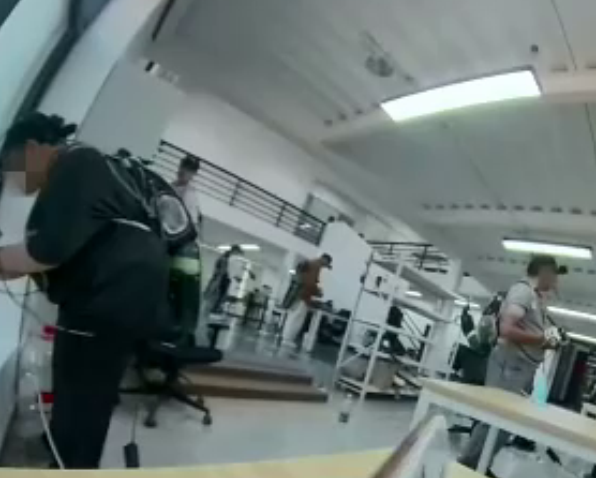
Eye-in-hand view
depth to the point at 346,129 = 3.49 m
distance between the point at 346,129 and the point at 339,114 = 0.17 m
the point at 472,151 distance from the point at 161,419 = 3.37 m
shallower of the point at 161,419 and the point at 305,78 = The point at 161,419
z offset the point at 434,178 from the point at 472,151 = 0.82 m
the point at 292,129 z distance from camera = 3.70 m
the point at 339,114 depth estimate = 3.52 m
